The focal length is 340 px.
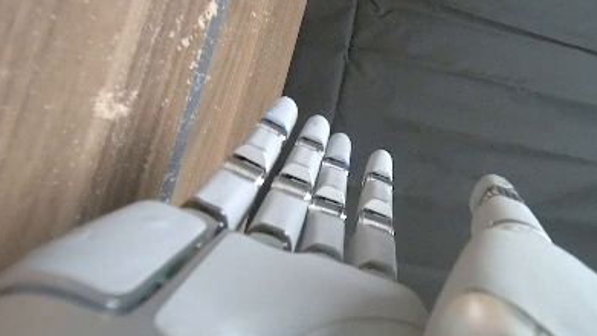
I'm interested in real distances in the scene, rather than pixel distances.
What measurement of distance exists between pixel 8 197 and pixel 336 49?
18.19 inches

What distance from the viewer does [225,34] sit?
284 millimetres

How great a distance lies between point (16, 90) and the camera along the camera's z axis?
0.449 ft

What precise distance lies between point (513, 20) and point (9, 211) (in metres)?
0.633

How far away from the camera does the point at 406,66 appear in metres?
0.524

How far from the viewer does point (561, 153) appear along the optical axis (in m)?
0.491

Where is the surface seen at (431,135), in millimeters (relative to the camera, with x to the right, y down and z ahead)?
(215, -49, 515)

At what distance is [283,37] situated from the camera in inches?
17.90

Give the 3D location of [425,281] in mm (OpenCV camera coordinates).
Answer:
(203, 168, 507)

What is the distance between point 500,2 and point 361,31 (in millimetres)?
238

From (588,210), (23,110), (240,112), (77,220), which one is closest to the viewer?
(23,110)

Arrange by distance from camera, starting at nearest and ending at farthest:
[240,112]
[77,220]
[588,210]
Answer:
[77,220] < [240,112] < [588,210]

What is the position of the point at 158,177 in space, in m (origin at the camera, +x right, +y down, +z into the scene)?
(-0.087, 0.006, 0.242)

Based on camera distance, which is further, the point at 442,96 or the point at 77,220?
the point at 442,96

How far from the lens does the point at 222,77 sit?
301 millimetres

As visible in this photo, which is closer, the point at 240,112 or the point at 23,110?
the point at 23,110

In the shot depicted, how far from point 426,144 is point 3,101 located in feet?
1.595

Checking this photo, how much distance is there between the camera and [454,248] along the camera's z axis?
50.4 cm

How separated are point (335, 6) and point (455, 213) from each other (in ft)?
1.179

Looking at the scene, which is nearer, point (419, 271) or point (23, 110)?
point (23, 110)

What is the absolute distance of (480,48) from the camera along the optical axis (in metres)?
0.513

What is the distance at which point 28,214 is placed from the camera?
0.510 ft

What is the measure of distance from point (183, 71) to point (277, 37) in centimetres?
21.6
